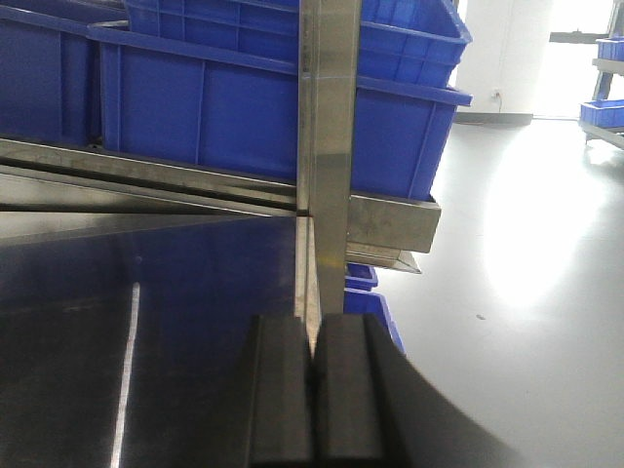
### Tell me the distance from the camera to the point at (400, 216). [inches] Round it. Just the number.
26

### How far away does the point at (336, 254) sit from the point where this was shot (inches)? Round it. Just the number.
22

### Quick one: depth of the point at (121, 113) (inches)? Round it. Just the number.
24

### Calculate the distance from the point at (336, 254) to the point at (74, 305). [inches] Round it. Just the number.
11

